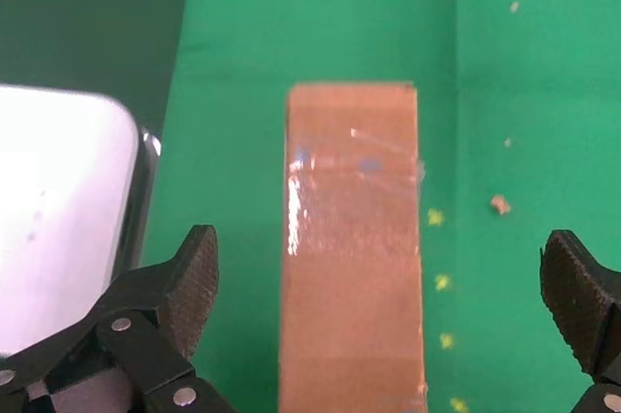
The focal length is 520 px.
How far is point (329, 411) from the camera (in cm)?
18.0
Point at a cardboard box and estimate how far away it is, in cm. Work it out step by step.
Pixel: (352, 387)
Edge pixels: (283, 269), (420, 269)
Span in pixels = 420 - 283 = 137 px
Physical span ~ 5.2 cm
Distance from the camera = focal length * physical span / span in pixels = 520 * 5.2 / 137 = 19.7 cm
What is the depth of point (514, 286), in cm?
44.1
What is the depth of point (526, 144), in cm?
47.0
